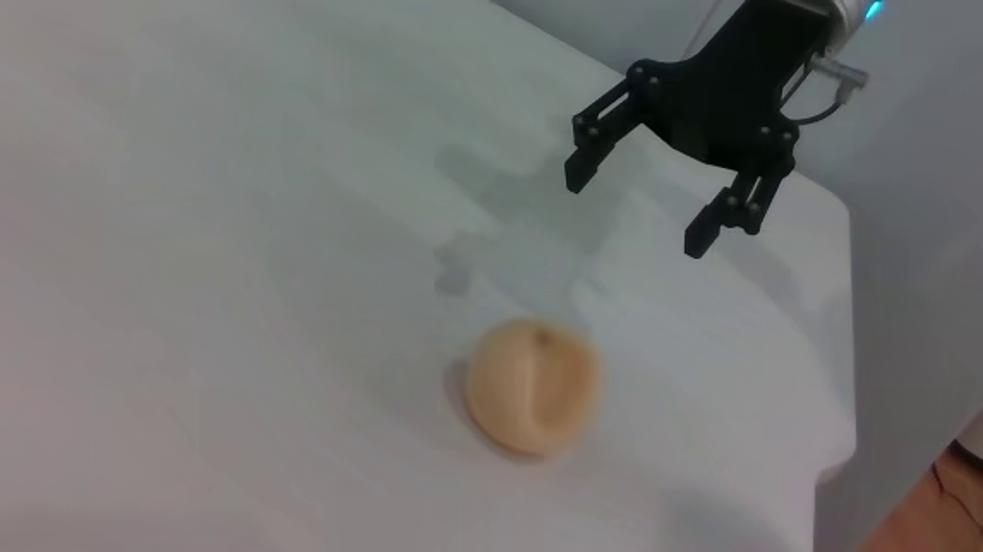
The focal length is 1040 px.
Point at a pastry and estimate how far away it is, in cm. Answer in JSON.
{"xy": [532, 384], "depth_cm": 45.3}
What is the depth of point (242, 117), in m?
0.582
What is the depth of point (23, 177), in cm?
47.3
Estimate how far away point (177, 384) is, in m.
0.418
